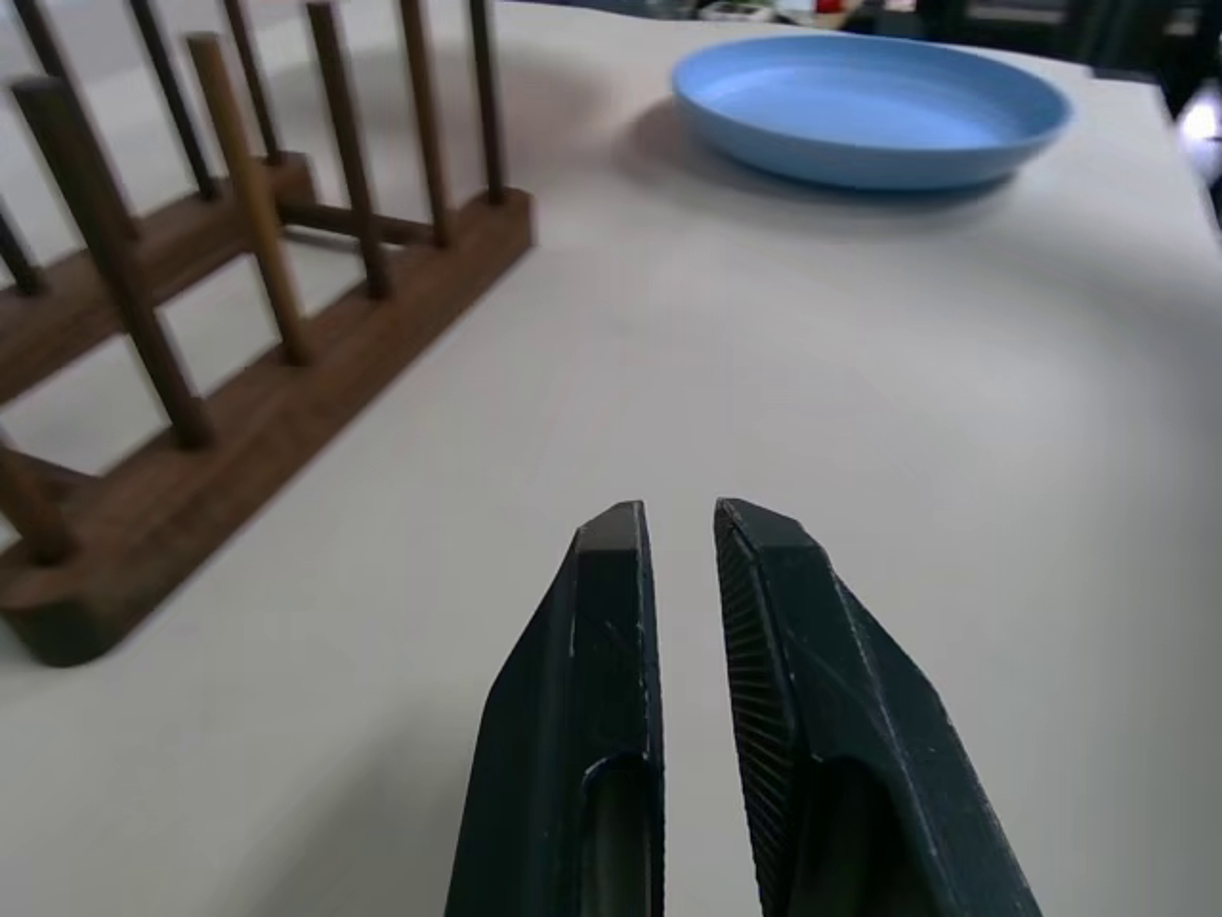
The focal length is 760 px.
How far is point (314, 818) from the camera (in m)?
0.135
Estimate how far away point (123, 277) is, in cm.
15.6
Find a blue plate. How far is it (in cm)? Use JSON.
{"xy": [936, 113], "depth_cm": 42.5}
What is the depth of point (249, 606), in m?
0.172
